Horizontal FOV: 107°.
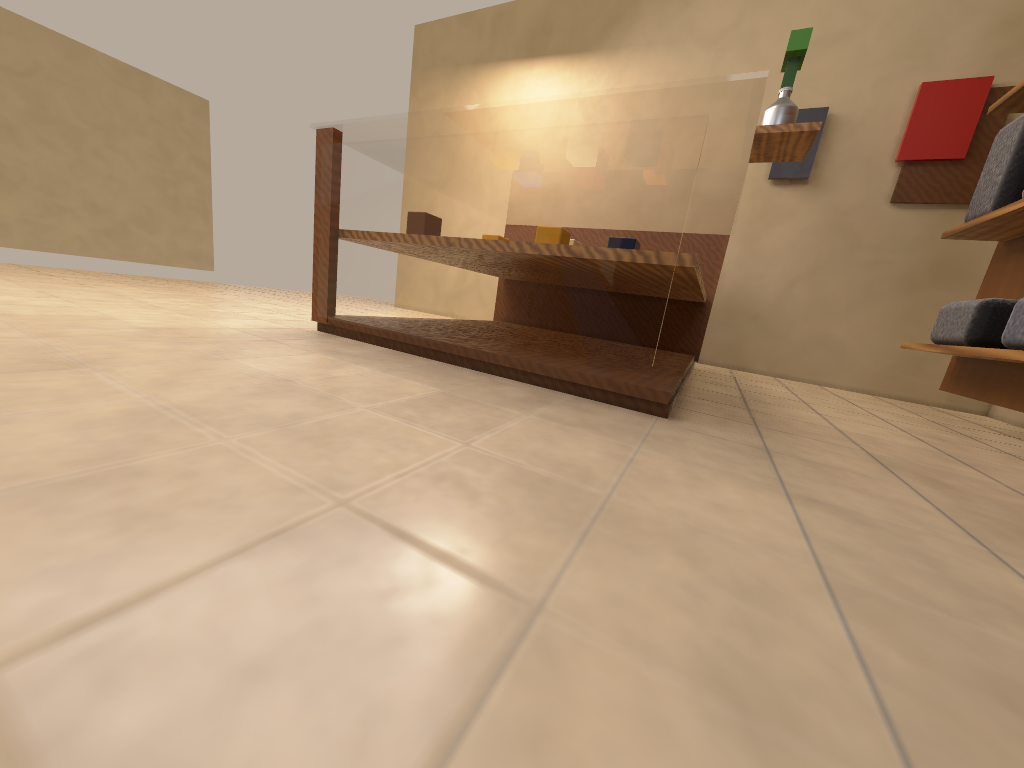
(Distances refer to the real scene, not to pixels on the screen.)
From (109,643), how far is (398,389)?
84.1 cm

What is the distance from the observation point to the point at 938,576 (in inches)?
21.80

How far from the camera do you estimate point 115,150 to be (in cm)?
605.9

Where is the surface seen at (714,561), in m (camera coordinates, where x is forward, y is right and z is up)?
(0.511, 0.275, -0.241)

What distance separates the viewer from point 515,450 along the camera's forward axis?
789 mm

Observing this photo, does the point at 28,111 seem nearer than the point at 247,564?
No

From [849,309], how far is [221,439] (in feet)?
12.033

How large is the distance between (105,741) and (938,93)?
13.624ft

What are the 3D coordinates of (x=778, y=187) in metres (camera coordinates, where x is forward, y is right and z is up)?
(2.832, 2.005, 1.479)

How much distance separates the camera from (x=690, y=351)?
282.1cm

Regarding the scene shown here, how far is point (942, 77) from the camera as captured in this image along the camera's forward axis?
2380 millimetres

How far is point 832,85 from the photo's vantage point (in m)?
2.622

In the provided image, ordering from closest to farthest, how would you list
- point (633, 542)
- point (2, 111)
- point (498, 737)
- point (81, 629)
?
point (498, 737) → point (81, 629) → point (633, 542) → point (2, 111)

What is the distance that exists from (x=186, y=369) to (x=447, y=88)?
434.4 cm

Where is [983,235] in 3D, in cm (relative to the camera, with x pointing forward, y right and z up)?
(189.2, 237.0, 74.7)

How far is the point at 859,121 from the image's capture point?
258.2 centimetres

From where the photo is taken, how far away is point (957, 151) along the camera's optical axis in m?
2.351

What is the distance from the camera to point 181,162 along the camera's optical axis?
678.8 centimetres

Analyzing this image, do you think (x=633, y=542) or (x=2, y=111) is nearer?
(x=633, y=542)

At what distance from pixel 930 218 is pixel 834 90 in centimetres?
109.1

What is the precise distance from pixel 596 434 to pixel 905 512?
63.0 cm

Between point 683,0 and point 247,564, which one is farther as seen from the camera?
point 683,0

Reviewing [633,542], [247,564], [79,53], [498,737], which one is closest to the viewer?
[498,737]
